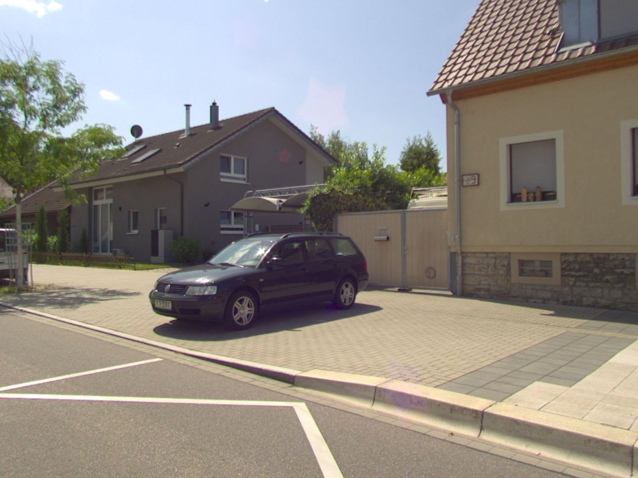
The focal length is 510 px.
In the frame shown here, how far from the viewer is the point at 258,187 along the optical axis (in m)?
28.1

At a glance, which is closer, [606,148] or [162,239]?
[606,148]

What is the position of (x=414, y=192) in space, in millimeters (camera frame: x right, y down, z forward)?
(3506, -1674, 18803)

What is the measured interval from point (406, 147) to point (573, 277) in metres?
12.5

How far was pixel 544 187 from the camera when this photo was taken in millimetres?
11095

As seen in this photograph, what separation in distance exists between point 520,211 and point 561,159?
1311 millimetres

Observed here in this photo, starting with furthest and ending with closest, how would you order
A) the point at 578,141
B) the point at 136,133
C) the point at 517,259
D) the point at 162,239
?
the point at 136,133
the point at 162,239
the point at 517,259
the point at 578,141

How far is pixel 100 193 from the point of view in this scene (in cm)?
3009

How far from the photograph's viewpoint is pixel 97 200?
3111 cm

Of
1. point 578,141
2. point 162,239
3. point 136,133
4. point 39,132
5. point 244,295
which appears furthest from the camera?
point 136,133

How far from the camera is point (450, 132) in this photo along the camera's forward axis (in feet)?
40.0

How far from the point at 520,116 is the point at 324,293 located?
5.87m

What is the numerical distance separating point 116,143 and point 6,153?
110 inches

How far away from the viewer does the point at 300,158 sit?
102ft

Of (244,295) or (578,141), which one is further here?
(578,141)

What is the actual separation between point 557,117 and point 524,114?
2.28ft

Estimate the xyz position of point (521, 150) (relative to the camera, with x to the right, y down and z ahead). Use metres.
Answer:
(4.41, -1.89, 11.21)

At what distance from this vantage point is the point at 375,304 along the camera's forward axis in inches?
486

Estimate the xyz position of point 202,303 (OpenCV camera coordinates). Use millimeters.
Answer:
(-1716, 921, 7420)

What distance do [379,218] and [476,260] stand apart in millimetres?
4720

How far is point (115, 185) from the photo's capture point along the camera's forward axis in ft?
88.6

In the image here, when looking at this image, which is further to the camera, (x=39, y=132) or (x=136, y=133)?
(x=136, y=133)

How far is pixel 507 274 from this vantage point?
37.6ft
